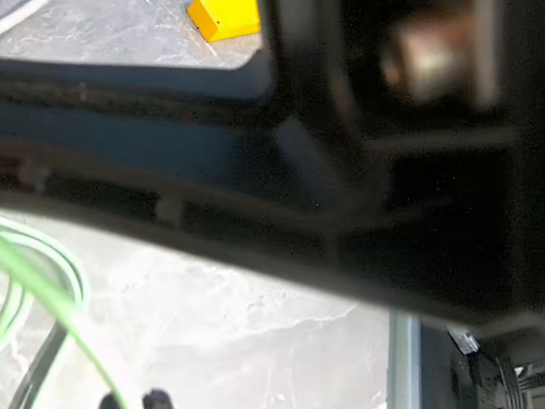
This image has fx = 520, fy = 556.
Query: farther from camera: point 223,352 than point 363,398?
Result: no
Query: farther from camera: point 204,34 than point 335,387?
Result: yes
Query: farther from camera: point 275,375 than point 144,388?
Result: yes
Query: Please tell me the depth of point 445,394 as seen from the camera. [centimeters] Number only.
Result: 35
